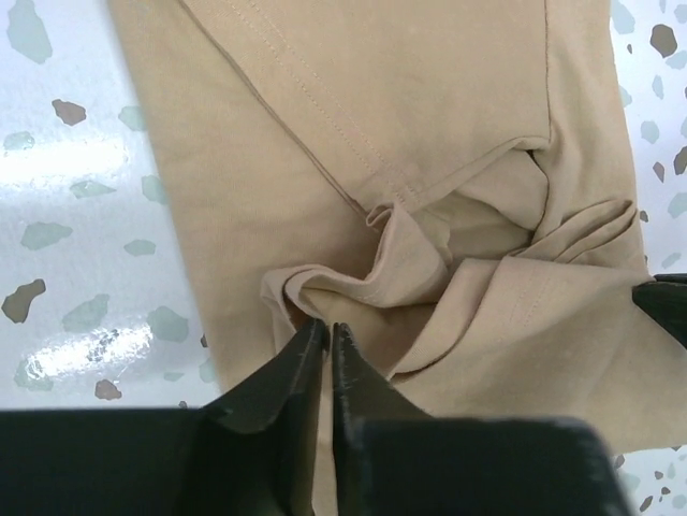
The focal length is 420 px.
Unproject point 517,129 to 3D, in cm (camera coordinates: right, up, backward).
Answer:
(7.4, 5.8, -18.4)

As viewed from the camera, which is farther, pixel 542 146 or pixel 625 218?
pixel 625 218

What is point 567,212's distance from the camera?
21.8 centimetres

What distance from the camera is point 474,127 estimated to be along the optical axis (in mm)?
180

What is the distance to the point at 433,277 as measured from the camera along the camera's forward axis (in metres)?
0.184

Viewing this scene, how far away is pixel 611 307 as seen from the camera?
196 mm

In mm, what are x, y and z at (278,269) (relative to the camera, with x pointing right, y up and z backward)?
(-30, -3, -177)

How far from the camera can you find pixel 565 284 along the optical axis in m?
0.180

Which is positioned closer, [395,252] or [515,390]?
[395,252]

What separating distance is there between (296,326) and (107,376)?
8.6cm

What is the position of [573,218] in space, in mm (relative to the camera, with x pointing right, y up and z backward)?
(117, 22, -219)

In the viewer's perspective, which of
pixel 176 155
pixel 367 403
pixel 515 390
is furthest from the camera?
pixel 515 390

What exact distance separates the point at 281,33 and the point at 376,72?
1.63 inches

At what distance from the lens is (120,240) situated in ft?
0.554

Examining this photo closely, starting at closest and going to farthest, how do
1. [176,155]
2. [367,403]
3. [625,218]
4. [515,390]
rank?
[367,403]
[176,155]
[515,390]
[625,218]

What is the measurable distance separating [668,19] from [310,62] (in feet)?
0.692

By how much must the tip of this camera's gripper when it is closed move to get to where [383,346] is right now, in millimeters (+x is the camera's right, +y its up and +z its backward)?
(23, -13, -35)

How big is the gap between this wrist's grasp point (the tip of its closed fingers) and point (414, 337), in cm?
5.4

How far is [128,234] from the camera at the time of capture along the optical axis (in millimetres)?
169

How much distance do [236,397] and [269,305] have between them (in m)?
0.098

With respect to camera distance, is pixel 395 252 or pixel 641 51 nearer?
pixel 395 252

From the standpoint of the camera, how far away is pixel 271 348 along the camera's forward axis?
186mm

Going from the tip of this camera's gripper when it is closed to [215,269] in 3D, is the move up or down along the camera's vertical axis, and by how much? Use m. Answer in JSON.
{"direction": "up", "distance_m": 0.021}

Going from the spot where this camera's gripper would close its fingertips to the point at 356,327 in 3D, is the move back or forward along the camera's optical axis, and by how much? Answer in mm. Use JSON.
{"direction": "forward", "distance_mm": 34}

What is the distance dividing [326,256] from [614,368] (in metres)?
0.153

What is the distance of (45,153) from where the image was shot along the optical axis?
156 millimetres

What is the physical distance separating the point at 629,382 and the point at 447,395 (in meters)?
0.098
